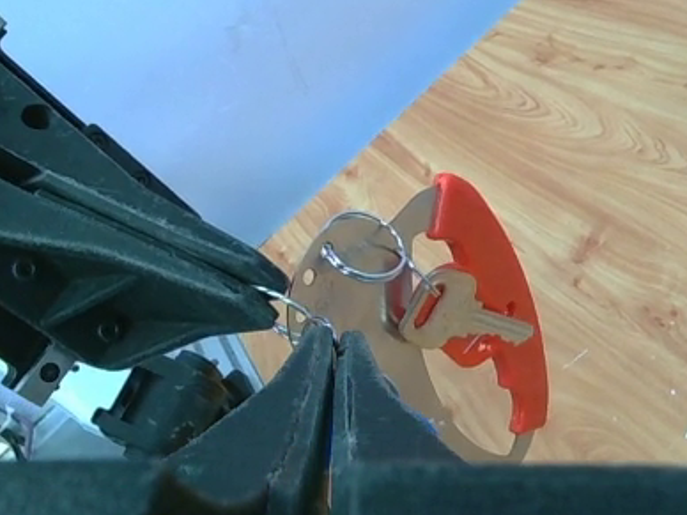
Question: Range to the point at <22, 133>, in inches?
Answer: ~7.0 inches.

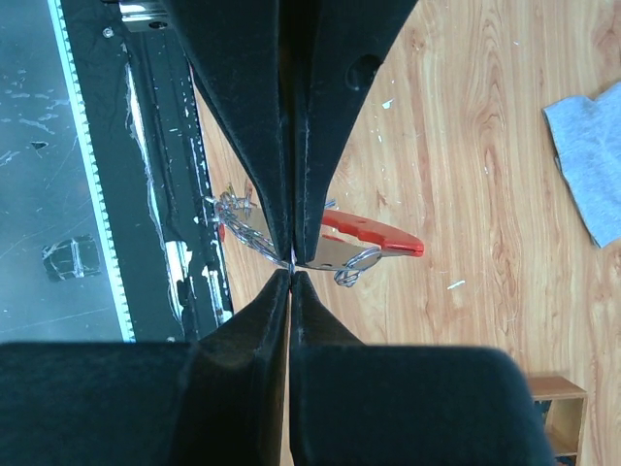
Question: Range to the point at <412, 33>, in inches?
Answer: ~18.0 inches.

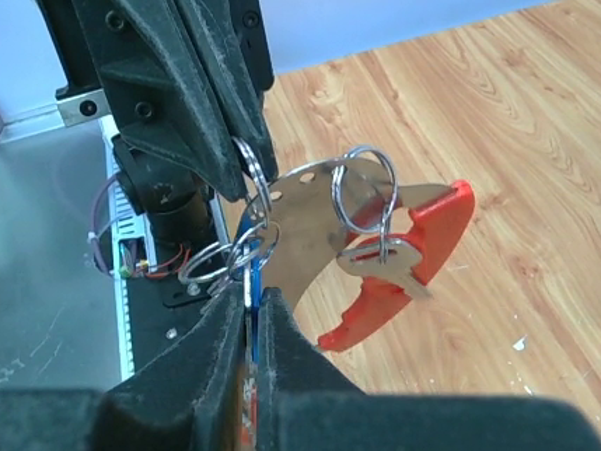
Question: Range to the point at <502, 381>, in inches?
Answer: ~18.6 inches.

